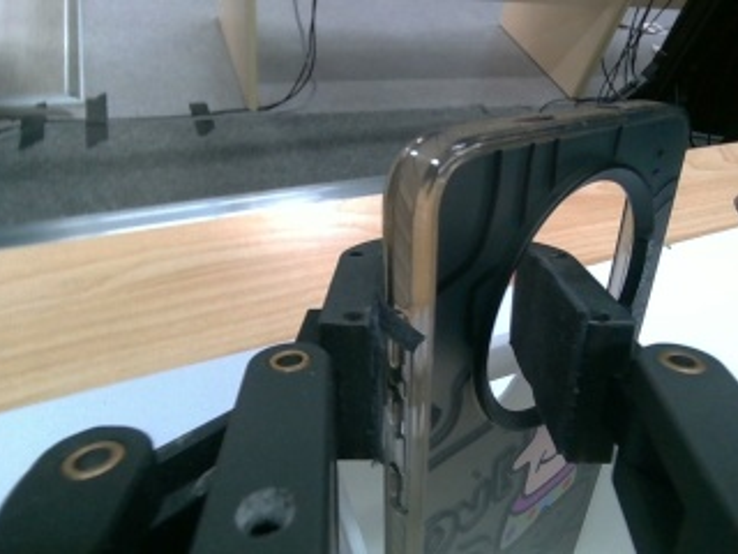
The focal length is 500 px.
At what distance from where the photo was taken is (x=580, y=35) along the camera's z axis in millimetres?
1714

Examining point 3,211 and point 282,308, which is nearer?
point 282,308

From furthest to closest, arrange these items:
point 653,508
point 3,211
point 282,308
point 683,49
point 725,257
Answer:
point 683,49 → point 3,211 → point 725,257 → point 282,308 → point 653,508

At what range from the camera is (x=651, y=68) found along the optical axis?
1.348 m

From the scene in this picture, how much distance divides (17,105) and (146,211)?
1.731 ft

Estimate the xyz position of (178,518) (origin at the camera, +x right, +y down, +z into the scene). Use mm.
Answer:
(-23, 30, 63)

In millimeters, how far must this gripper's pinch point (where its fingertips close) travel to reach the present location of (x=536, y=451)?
41

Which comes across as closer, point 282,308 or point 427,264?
point 427,264

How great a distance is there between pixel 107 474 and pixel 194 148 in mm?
1376

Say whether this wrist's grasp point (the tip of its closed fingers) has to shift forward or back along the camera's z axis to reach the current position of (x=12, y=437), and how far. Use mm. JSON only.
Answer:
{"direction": "forward", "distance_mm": 85}

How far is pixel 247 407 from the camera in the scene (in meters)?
0.065

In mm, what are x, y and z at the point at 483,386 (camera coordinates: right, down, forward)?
(22, 21, 92)

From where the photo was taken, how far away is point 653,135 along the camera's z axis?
95mm

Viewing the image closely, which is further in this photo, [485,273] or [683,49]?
[683,49]

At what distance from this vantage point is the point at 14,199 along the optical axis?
1134mm

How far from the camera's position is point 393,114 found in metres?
1.539

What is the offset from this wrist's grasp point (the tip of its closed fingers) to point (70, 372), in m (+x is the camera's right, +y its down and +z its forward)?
(-0.148, 0.036, 0.114)

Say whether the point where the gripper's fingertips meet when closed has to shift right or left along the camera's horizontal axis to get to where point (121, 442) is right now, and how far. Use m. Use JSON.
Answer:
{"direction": "left", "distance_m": 0.047}

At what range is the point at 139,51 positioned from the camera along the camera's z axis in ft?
5.136

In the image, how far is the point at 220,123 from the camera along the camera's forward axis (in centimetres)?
139.7

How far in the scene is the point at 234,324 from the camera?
0.825 ft

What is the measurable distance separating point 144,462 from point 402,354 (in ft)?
0.133

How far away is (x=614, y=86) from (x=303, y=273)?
1910mm

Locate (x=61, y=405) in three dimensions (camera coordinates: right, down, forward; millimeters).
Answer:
(-122, 51, 205)

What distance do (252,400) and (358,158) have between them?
1.360 meters

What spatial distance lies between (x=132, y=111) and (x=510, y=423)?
151.5 cm

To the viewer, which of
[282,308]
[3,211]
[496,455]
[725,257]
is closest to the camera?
[496,455]
